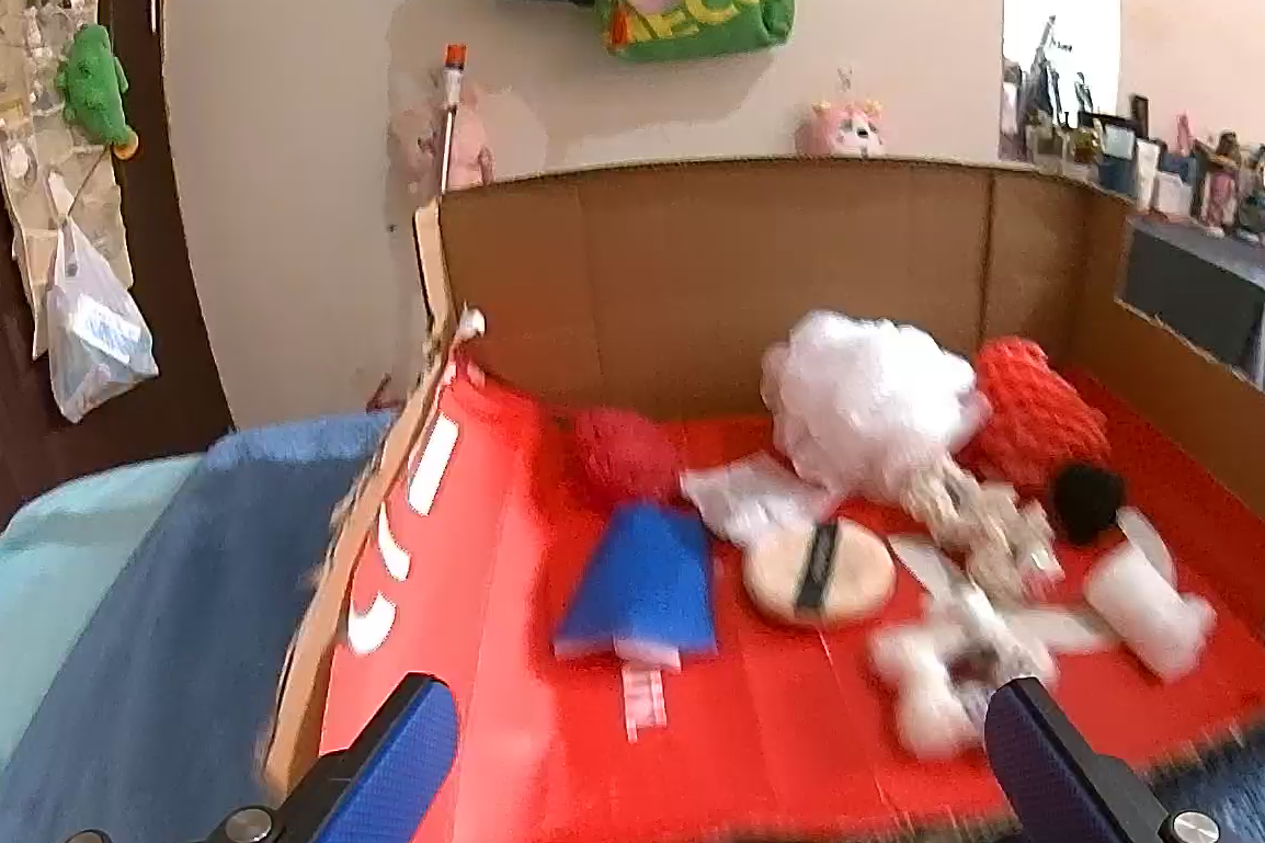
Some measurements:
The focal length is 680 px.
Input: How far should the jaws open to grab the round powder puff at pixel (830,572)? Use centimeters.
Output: 5.4 cm
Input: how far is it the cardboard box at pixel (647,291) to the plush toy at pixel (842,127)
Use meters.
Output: 0.956 m
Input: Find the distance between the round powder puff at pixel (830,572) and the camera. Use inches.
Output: 9.2 in
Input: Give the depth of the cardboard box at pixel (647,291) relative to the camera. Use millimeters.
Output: 319 mm
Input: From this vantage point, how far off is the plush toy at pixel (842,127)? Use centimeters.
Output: 105.9 cm
